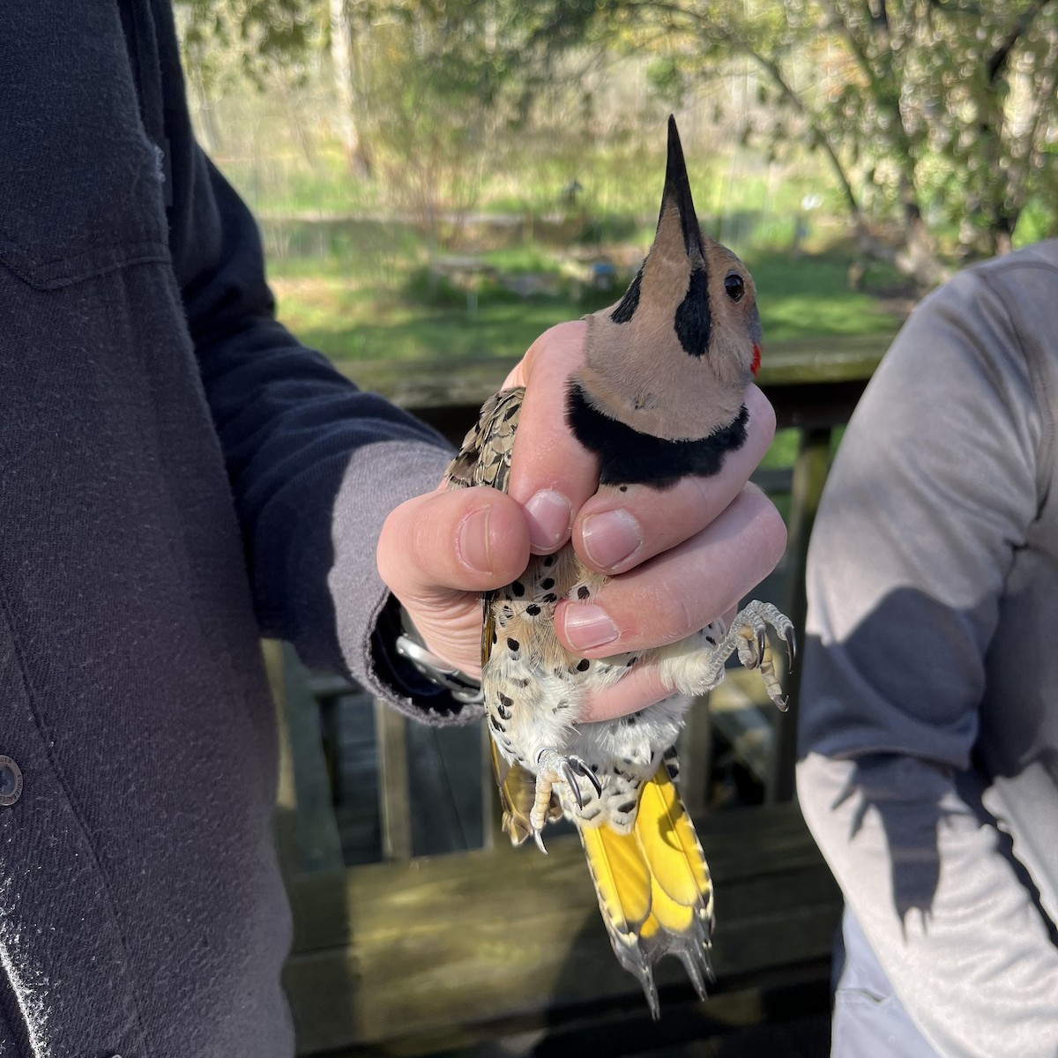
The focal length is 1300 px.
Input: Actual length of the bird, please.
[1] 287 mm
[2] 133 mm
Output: 1
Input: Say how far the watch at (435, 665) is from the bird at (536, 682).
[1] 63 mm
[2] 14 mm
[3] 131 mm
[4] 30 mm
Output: 1
